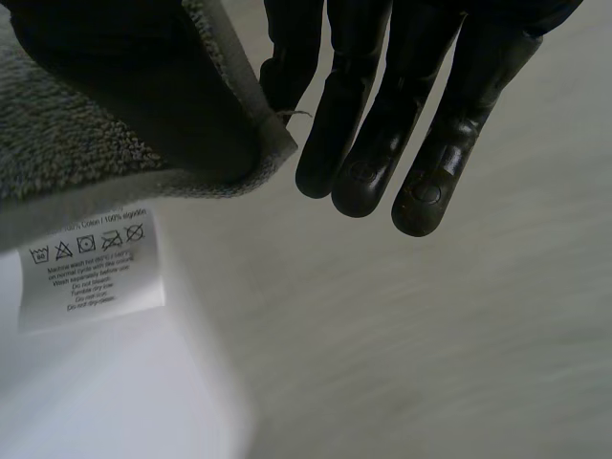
Looking at this photo, what's the depth of pixel (518, 391)? No need to be exact. Answer: 23 in.
Does pixel (438, 252) sit beyond the 9 in mark from the camera? Answer: Yes.
Need depth of pixel (440, 336) from the camera. No need to be exact. Answer: 23 in.
Distance between pixel (518, 391) and pixel (440, 336) please
No need to be exact. Answer: 6 in.
I'm wondering how far pixel (562, 339) is from pixel (533, 112). No need to be exact. Answer: 13 in.
What's the depth to pixel (577, 303)? No need to be exact. Answer: 22 in.
From the camera's point of view, which is nearer: pixel (533, 112) or pixel (235, 254)? Answer: Pixel (533, 112).
